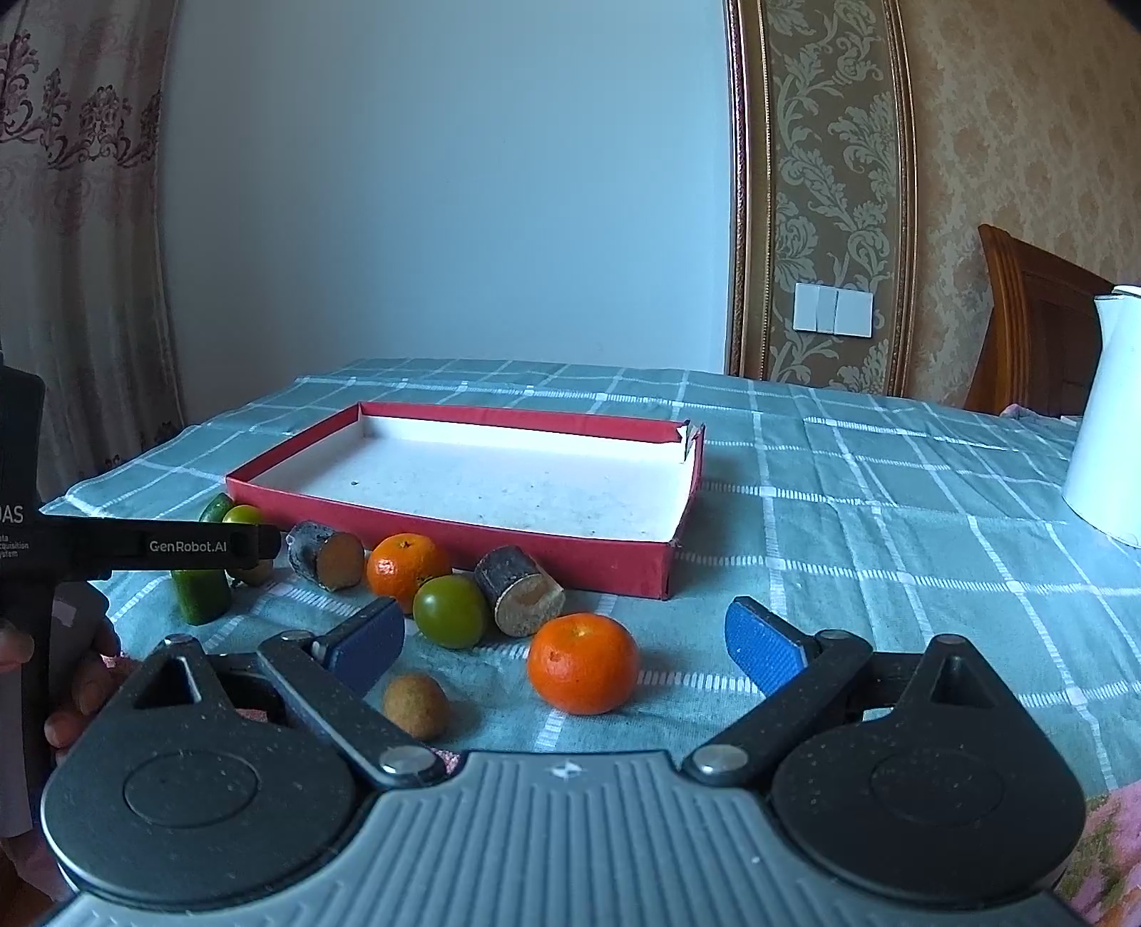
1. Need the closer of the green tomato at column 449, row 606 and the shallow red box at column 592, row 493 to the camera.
the green tomato
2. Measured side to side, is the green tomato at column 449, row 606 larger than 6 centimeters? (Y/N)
N
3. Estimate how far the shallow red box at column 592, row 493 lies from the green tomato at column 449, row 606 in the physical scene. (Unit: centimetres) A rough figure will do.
18 centimeters
